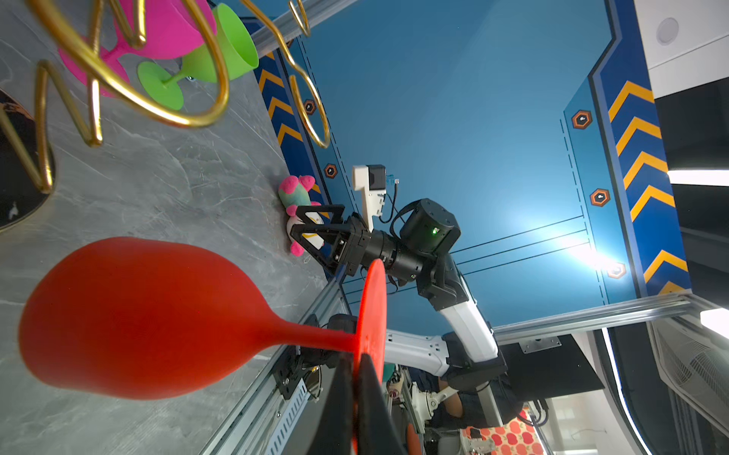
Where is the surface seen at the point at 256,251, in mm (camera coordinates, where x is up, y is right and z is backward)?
(-55, -213, -539)

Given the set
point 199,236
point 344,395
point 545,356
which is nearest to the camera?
point 344,395

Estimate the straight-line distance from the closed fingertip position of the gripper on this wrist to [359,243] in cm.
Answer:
24.8

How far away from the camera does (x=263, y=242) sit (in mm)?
572

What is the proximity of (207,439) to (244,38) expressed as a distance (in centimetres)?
56.4

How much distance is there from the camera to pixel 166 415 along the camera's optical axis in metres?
0.308

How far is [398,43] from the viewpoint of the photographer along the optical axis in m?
0.718

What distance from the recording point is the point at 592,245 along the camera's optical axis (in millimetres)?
693

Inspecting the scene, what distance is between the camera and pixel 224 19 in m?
0.388

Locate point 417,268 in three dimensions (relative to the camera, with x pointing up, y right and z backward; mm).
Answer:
(-66, 94, -399)

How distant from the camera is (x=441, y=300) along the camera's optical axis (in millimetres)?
399

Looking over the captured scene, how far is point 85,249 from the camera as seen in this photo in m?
0.106

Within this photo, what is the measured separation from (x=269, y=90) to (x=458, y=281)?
777 millimetres

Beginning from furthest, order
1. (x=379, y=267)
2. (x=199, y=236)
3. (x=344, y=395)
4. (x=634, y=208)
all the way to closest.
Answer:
(x=634, y=208), (x=199, y=236), (x=379, y=267), (x=344, y=395)

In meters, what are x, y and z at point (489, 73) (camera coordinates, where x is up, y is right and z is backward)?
(0.376, 0.355, -0.681)

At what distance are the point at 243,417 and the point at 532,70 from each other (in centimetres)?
94.8

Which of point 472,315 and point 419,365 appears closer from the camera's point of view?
point 472,315

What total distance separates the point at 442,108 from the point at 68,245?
2.555 feet

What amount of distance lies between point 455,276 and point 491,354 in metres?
0.201

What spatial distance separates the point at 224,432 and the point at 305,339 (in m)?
0.407

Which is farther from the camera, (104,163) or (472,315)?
(472,315)

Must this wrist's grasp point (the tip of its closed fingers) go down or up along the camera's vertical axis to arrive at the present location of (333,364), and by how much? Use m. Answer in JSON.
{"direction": "down", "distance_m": 0.223}

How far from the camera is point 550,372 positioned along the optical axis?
32.39 inches

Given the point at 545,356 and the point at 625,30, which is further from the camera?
the point at 545,356

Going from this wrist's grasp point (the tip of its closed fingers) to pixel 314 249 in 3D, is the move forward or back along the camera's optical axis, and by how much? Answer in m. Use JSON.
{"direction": "forward", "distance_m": 0.244}

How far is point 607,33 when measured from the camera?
0.611 meters

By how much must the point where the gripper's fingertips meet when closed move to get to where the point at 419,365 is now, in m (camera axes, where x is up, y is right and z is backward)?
(-0.231, 0.132, -0.444)
